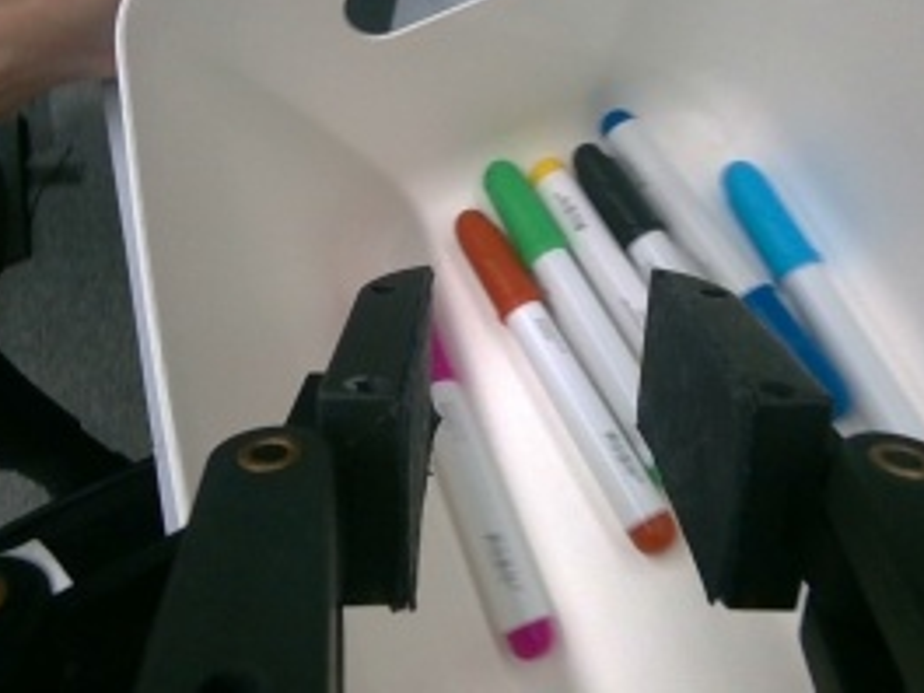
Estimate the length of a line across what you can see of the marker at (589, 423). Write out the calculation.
Real span ≈ 13.2 cm
Edge pixels: (463, 214), (664, 546)
Span in pixels = √((664 − 463)² + (546 − 214)²) = 388 px
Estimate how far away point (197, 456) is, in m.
0.130
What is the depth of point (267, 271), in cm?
20.1
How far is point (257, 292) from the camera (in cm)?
18.9
